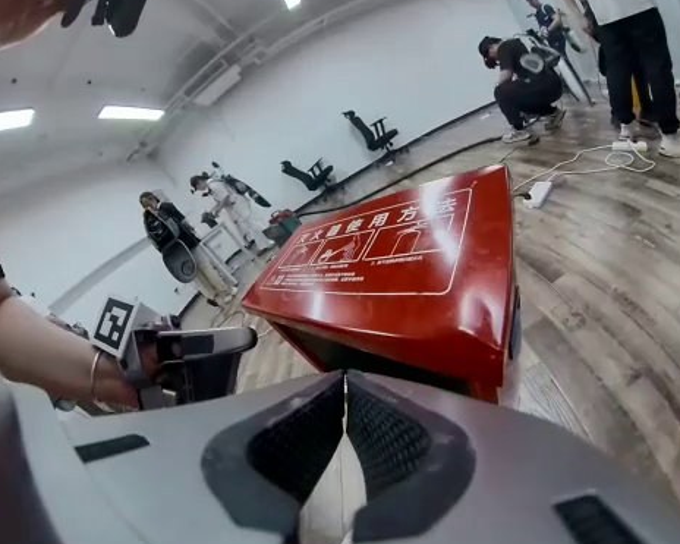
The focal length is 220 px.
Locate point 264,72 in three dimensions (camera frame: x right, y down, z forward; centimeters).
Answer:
(-141.5, -362.8, 309.4)

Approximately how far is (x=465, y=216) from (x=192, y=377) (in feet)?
1.030

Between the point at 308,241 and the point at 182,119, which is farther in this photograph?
the point at 182,119

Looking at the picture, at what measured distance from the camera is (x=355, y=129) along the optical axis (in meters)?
3.656

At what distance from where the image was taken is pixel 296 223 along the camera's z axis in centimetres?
228.5

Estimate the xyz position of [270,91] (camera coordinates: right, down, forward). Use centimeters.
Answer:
(-130.6, -329.5, 328.1)

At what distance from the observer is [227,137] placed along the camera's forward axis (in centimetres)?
367.3

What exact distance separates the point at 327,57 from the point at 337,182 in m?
2.364

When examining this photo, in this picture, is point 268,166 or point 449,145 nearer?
point 449,145

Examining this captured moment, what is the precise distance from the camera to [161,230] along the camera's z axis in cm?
191.4

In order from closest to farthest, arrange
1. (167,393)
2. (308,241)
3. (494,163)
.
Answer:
(167,393), (308,241), (494,163)

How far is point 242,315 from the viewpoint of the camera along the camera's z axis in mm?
1804

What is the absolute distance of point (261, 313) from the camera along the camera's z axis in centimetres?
28.5

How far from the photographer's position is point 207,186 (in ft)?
8.891

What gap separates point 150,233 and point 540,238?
3060mm

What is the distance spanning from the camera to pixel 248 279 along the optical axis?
2622 millimetres

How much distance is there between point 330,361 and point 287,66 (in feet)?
15.690

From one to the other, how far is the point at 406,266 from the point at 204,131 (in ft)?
17.115

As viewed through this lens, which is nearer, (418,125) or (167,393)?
(167,393)

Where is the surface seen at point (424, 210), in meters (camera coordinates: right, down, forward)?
(0.083, -0.061, 0.205)

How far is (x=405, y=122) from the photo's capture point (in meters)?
3.567

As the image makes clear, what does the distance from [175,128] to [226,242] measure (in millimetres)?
2736

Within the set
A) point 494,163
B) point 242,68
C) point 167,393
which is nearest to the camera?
point 167,393
